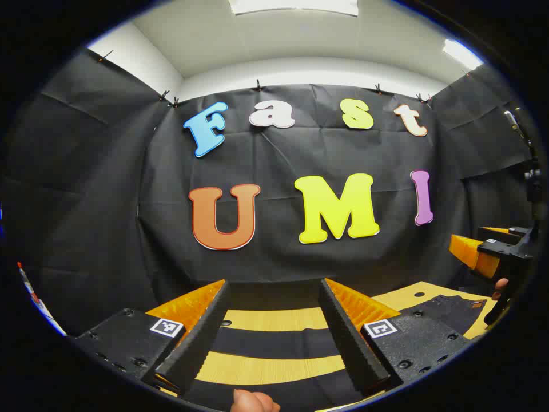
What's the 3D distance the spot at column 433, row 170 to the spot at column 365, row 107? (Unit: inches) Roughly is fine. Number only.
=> 22
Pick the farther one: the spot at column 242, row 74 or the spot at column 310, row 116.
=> spot at column 242, row 74
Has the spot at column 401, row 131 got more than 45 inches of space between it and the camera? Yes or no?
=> No
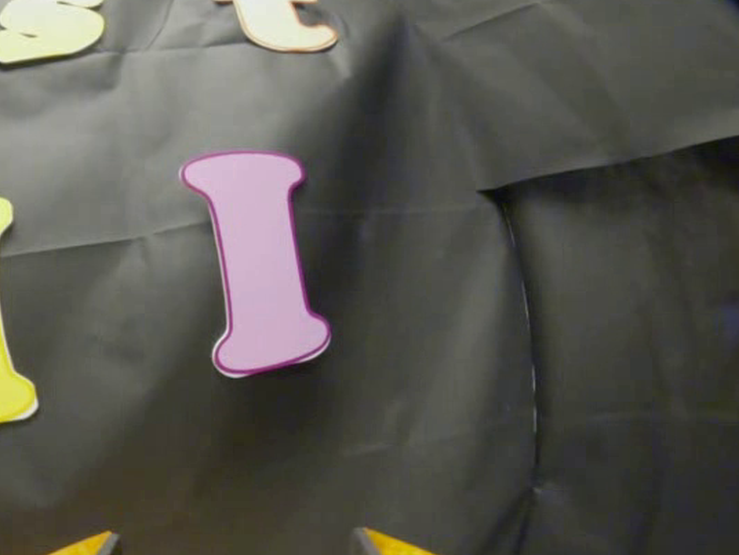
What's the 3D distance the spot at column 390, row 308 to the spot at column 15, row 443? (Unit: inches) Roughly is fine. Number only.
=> 22
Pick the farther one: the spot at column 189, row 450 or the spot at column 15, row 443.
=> spot at column 189, row 450
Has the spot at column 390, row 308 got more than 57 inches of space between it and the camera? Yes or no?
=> No
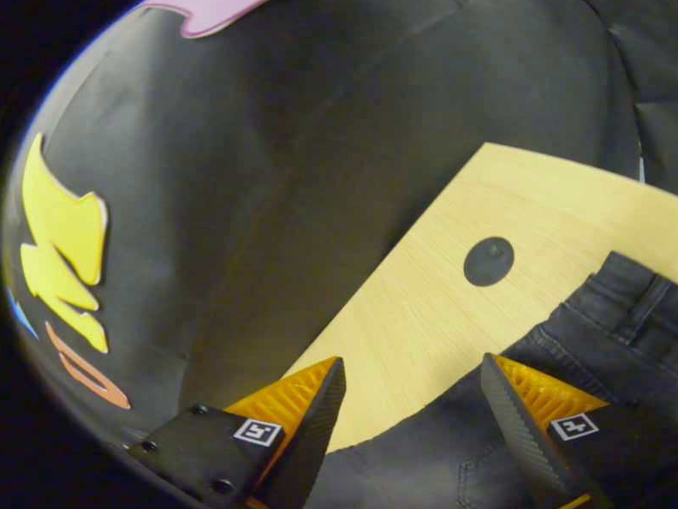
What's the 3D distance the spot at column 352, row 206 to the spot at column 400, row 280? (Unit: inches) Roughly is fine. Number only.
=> 5
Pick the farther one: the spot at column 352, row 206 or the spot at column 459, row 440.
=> spot at column 352, row 206
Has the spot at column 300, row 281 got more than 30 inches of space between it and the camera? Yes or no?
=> No
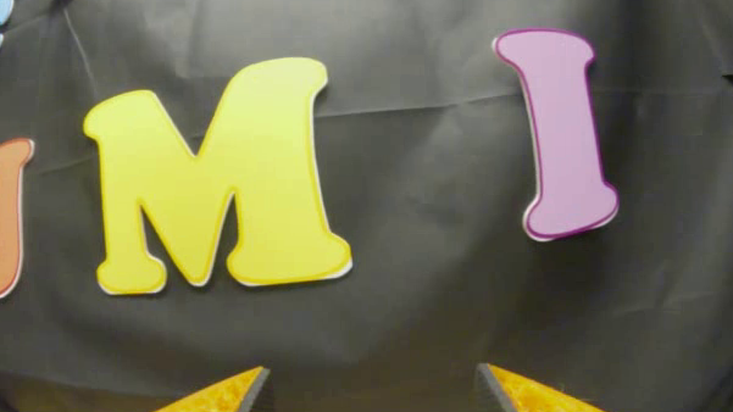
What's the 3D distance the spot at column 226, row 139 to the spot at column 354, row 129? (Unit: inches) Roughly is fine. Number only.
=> 7
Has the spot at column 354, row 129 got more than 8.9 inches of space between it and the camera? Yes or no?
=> Yes
